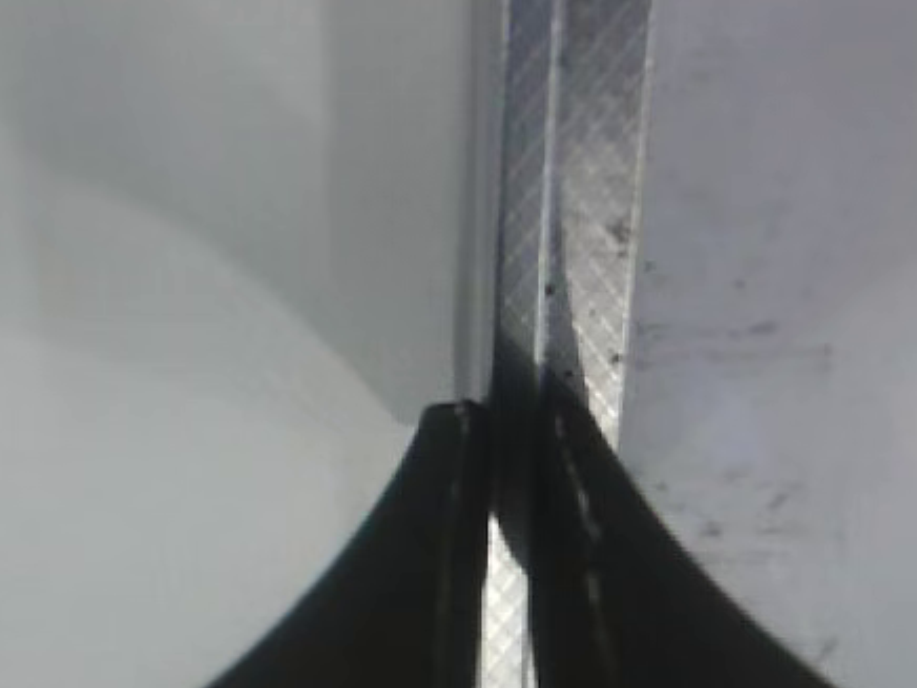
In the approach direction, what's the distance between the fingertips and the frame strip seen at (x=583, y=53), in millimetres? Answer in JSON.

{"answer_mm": 7}

